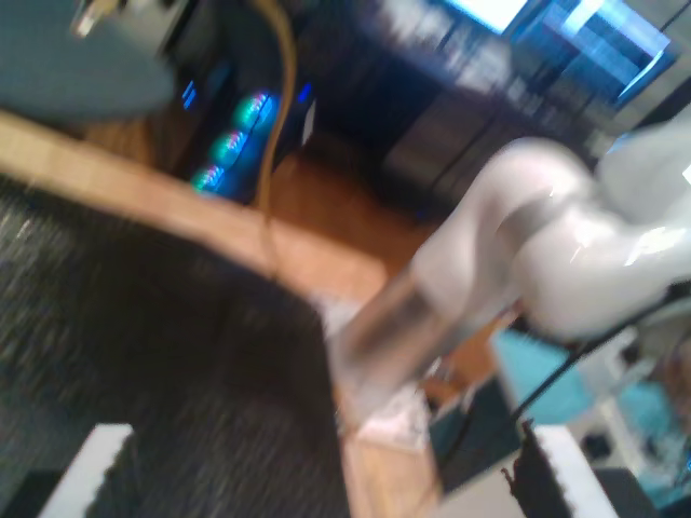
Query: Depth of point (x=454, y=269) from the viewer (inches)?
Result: 21.5 in
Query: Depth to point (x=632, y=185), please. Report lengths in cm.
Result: 44.5 cm
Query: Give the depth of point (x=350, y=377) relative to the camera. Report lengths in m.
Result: 0.642 m
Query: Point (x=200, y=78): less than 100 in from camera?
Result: Yes
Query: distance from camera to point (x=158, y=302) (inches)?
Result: 19.3 in
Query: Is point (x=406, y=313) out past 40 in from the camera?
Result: No
